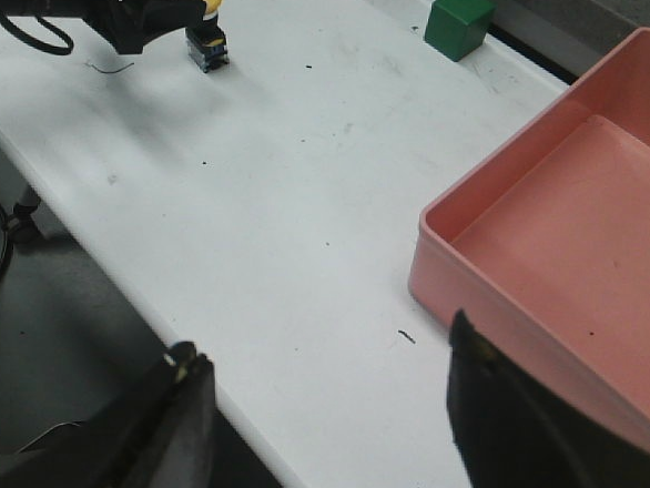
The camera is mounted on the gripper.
Give me the depth of the spot at pixel (371, 163). In meters, please. Number only.
0.514

The spot at pixel (281, 405) or the spot at pixel (134, 343), which one's closer?
spot at pixel (281, 405)

Now determine: the spot at pixel (229, 19) or the spot at pixel (53, 251), which is farther from the camera?
spot at pixel (53, 251)

